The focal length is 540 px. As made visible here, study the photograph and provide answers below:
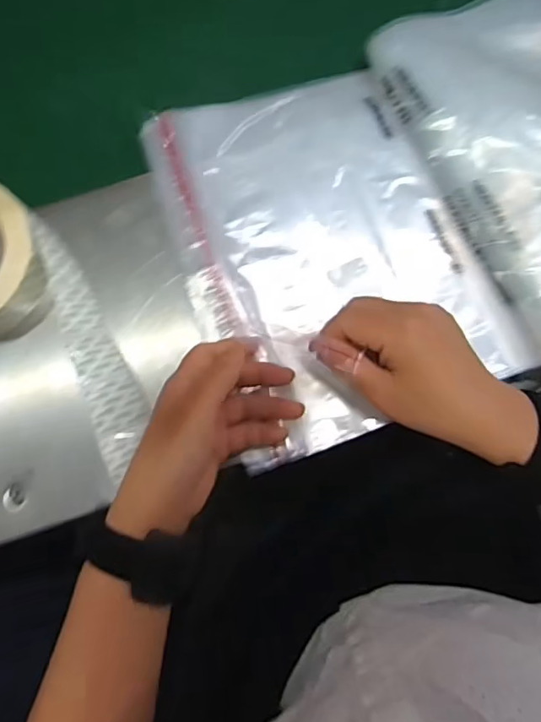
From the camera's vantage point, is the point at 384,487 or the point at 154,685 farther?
the point at 384,487

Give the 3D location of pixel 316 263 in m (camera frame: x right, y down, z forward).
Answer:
(0.036, -0.080, 0.418)

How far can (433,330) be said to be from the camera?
0.323 meters

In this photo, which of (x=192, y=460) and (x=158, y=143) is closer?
(x=192, y=460)

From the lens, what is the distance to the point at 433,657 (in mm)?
274

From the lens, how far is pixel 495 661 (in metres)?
0.257

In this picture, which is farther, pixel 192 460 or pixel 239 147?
pixel 239 147

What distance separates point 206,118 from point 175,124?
0.090 ft

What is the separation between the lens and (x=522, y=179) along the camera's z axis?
15.52 inches

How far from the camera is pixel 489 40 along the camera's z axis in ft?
1.397

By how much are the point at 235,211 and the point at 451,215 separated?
169mm

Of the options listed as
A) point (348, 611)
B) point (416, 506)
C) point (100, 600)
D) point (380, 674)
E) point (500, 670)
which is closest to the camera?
point (500, 670)

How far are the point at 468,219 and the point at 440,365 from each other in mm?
150

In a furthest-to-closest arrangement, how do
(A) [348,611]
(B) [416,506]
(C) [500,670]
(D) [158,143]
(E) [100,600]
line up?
(B) [416,506]
(D) [158,143]
(A) [348,611]
(E) [100,600]
(C) [500,670]

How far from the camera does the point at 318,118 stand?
43.4cm

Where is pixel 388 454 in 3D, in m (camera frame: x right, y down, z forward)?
(0.101, 0.074, 0.490)

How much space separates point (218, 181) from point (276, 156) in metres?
0.054

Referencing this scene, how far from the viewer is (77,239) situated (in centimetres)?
41.4

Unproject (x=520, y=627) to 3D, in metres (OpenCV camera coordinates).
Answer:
(0.111, 0.115, 0.272)

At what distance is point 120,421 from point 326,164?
0.259 metres

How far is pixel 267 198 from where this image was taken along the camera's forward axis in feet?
1.381

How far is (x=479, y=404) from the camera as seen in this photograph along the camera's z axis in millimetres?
325

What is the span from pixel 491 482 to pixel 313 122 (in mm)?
322
